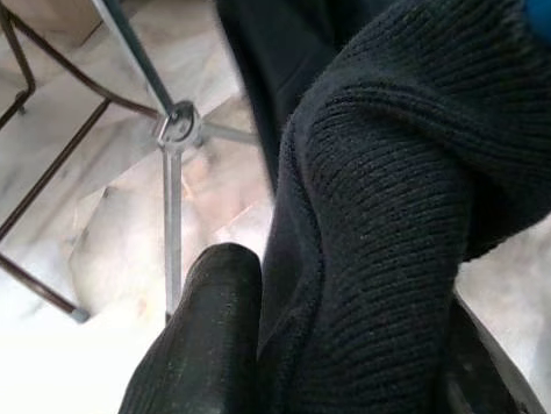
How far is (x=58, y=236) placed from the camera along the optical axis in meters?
1.026

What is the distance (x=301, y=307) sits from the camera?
62 mm

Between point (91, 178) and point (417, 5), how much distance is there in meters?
1.137

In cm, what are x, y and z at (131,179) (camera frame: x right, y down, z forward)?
(-32.2, -6.1, 106.9)

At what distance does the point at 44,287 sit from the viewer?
869mm

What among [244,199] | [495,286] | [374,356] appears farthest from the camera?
[244,199]

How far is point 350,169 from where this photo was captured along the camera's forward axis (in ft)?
0.201

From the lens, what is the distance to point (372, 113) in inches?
2.46

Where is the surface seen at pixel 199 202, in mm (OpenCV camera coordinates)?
(-156, -8, 974)

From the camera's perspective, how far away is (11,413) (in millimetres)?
824

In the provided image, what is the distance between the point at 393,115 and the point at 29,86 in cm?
123.7

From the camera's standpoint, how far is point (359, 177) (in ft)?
0.198

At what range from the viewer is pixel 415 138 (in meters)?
0.061

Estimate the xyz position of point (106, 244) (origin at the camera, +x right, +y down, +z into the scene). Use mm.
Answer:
(-350, 79, 977)

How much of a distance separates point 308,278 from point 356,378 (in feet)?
0.049

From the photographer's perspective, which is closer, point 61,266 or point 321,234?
point 321,234

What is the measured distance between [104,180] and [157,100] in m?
0.488

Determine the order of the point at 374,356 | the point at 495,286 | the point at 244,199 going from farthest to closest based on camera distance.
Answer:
1. the point at 244,199
2. the point at 495,286
3. the point at 374,356

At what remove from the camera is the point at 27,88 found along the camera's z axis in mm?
1126

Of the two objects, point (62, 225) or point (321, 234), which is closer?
point (321, 234)

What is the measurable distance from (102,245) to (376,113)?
99.2cm

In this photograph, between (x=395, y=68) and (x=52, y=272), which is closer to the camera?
(x=395, y=68)
